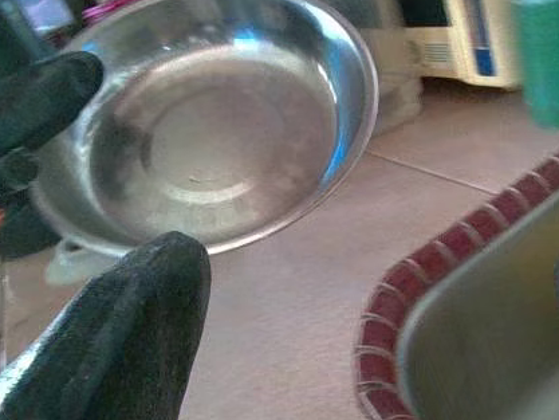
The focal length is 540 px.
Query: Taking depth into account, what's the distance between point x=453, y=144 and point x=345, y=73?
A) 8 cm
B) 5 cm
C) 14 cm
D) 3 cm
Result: C
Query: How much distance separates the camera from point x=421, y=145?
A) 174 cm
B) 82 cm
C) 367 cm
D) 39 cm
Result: D
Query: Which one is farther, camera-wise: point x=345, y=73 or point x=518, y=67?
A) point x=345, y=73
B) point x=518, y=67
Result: B
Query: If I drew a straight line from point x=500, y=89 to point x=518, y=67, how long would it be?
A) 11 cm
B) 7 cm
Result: B
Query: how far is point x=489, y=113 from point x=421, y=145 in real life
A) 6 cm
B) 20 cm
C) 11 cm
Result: A
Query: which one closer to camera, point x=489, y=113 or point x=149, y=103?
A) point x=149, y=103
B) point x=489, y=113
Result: A
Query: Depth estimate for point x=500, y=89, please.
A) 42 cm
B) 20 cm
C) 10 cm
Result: A
